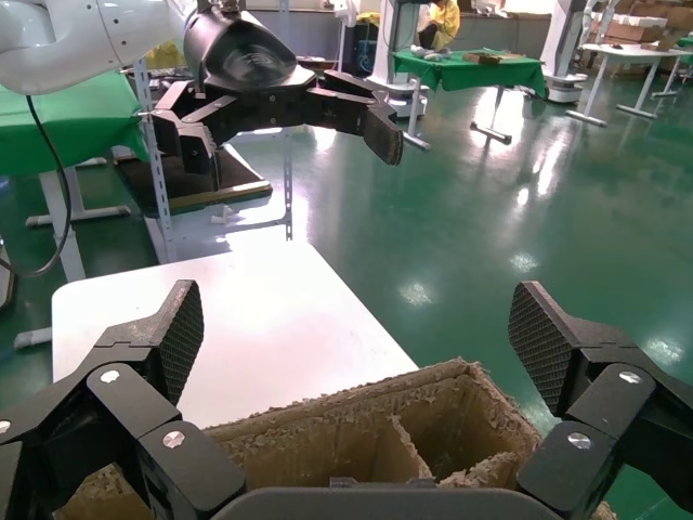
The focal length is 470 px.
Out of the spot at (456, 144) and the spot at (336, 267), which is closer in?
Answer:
The spot at (336, 267)
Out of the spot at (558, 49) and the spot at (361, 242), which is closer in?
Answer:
The spot at (361, 242)
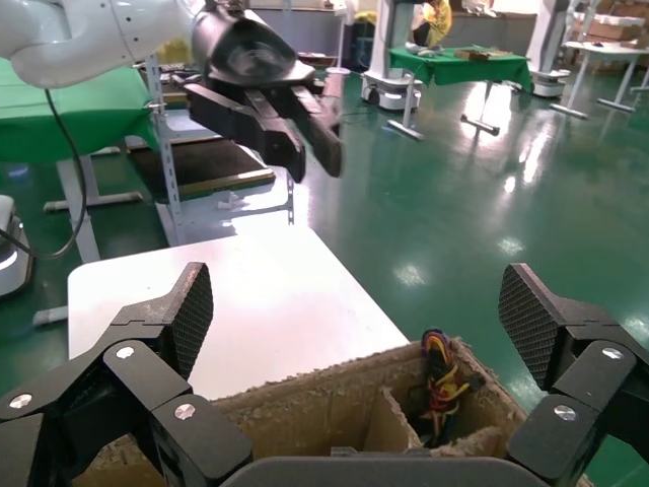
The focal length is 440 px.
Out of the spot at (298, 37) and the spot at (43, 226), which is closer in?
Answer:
The spot at (43, 226)
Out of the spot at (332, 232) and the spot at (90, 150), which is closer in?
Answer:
The spot at (90, 150)
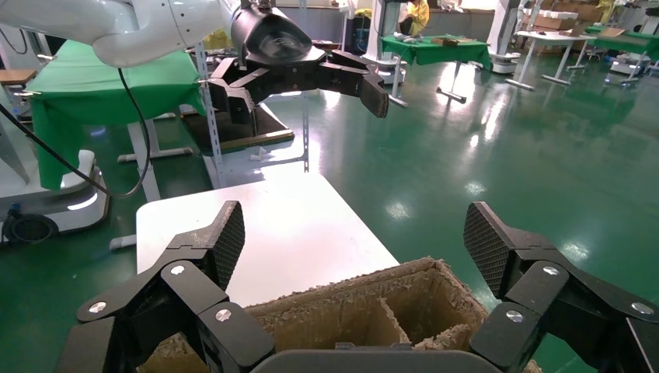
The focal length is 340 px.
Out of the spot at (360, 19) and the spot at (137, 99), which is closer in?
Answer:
The spot at (137, 99)
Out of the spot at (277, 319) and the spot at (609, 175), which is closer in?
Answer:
The spot at (277, 319)
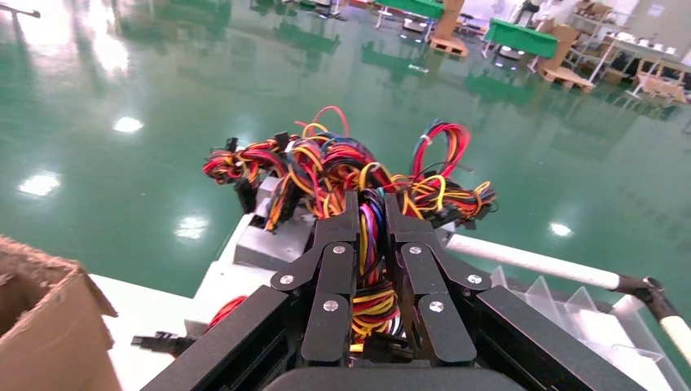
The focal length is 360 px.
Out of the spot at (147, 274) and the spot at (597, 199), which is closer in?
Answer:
The spot at (147, 274)
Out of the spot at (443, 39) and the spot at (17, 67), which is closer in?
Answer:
The spot at (17, 67)
